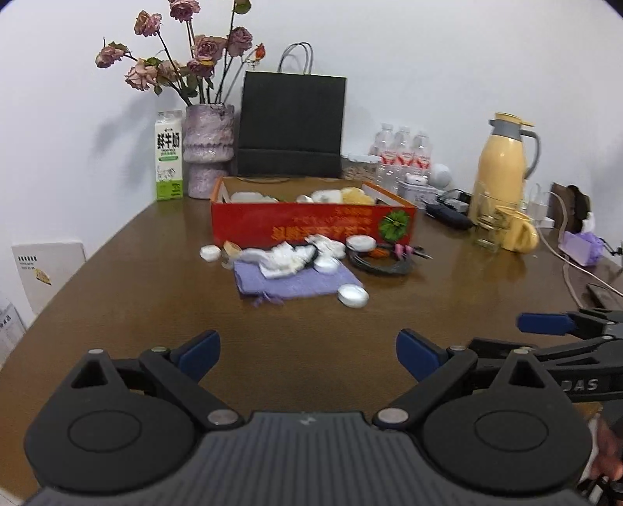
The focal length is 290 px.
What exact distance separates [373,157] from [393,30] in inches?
16.80

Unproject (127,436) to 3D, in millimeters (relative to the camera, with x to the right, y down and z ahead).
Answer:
(-39, 38, 44)

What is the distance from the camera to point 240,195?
550 millimetres

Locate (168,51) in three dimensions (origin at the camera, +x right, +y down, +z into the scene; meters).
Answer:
(-0.391, -0.582, 0.580)

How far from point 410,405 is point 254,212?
362 millimetres

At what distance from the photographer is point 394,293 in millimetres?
336

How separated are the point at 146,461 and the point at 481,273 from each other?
48.0 centimetres

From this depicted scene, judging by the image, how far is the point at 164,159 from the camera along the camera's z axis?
634 mm

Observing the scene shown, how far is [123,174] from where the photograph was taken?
712 mm

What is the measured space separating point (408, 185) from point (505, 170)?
10.70 inches

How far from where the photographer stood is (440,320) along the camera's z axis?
11.42 inches

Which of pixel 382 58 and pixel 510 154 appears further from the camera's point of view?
pixel 382 58

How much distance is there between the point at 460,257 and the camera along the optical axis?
458 millimetres

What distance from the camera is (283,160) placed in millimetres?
677

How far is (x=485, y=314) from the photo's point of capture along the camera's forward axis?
30.0 cm

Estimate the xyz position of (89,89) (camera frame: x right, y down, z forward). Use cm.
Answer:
(-66.6, -51.7, 57.2)

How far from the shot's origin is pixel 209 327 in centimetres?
25.7

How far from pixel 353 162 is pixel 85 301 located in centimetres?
65.1

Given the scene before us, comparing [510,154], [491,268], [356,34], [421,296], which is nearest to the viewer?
[421,296]

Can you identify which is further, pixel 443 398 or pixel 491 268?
pixel 491 268

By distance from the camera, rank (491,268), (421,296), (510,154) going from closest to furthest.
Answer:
(421,296) → (491,268) → (510,154)

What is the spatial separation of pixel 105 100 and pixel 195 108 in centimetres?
35.4

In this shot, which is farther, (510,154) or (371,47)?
(371,47)
